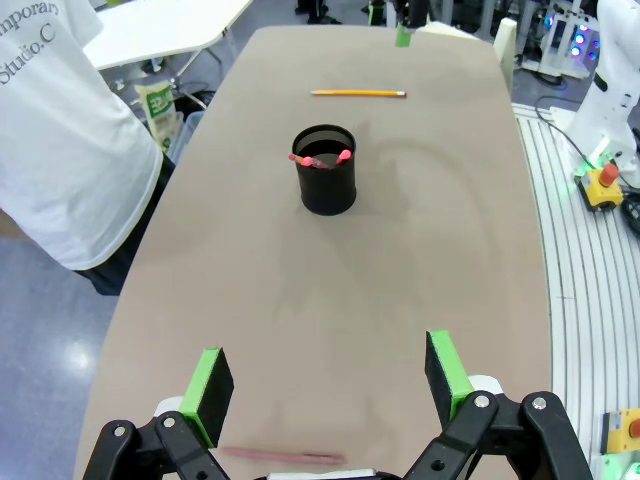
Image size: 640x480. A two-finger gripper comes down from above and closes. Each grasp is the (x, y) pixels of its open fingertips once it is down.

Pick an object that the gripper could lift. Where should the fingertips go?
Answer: [[290, 174], [359, 167]]

